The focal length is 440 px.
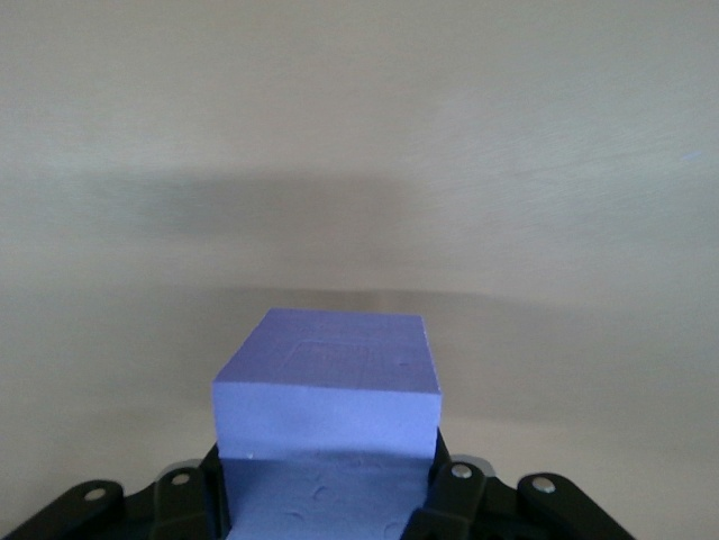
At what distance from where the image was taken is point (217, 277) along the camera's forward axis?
8.78 inches

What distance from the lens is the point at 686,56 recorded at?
19.1 cm

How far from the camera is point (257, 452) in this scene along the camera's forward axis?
118mm

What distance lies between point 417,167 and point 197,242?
116 millimetres

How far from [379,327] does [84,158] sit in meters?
0.173

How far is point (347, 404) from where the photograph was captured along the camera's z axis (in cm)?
11.5

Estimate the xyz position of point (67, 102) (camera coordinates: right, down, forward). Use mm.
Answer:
(-144, -83, 211)

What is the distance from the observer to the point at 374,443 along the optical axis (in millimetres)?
117

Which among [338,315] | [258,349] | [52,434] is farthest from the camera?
[52,434]

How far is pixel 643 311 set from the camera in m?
0.213

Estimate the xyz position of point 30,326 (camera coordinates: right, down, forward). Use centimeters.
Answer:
(-18.1, 3.0, 23.5)

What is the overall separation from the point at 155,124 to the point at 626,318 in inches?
9.86

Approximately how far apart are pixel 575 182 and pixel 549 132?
27mm

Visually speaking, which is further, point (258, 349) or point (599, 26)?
point (599, 26)

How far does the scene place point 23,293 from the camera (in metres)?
0.231

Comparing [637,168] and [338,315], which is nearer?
[338,315]

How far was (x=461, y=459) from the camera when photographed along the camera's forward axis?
0.395ft
